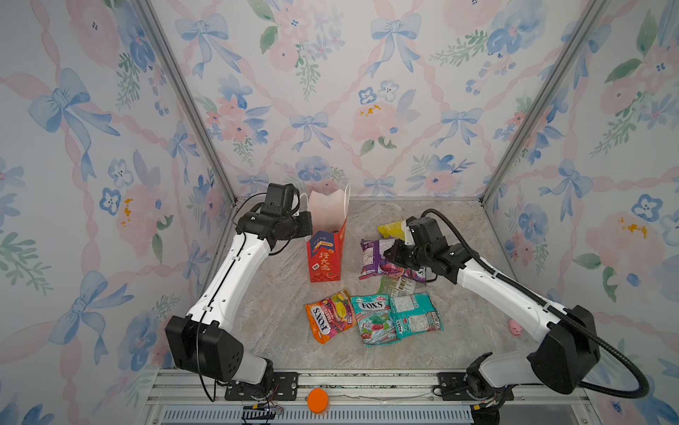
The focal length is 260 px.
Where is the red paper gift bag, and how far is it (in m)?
(325, 244), 0.820 m
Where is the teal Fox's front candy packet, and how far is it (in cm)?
(375, 316), 85.8 cm
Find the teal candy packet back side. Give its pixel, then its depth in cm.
(412, 313), 86.4 cm
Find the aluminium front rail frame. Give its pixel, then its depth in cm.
(373, 398), 73.5 cm
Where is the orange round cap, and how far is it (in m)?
(319, 398), 0.653 m
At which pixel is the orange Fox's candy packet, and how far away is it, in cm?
(331, 317), 85.3 cm
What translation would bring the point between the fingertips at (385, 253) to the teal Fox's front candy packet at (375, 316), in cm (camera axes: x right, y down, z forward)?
-2.9, 20.6, 2.9
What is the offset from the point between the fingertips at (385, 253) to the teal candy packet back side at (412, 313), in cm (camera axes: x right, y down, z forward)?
9.2, 19.9, 3.5
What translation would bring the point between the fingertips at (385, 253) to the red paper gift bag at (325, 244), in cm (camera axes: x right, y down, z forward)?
-18.7, -2.8, -0.8
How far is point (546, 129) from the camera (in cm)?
90.3
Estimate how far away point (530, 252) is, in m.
0.973
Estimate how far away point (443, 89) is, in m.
0.902
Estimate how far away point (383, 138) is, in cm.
103.8
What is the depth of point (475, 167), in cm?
113.3
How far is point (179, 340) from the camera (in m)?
0.408
